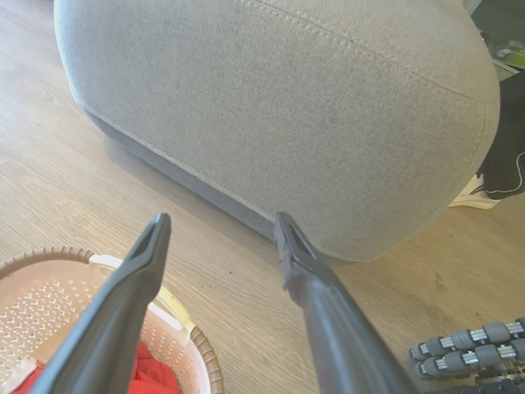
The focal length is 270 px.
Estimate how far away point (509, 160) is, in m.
0.561
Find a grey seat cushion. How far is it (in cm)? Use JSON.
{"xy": [318, 104], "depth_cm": 24.9}
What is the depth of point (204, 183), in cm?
40.8
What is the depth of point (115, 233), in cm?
44.0
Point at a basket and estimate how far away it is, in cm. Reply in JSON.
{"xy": [4, 322], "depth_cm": 25.0}
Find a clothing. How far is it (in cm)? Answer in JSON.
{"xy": [524, 113], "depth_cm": 52.1}
